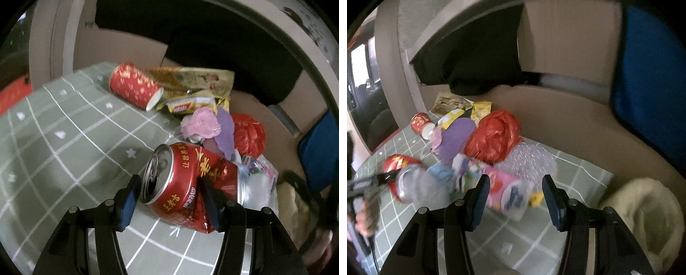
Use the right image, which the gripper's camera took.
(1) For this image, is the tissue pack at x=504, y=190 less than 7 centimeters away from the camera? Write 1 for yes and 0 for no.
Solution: 0
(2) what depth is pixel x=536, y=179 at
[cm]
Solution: 20.1 centimeters
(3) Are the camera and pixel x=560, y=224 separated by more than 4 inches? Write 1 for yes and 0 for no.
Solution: 0
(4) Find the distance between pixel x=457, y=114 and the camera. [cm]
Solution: 26.8 centimeters
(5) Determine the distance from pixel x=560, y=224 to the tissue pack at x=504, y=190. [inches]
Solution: 3.9 inches
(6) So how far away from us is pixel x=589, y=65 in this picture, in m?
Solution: 0.132 meters
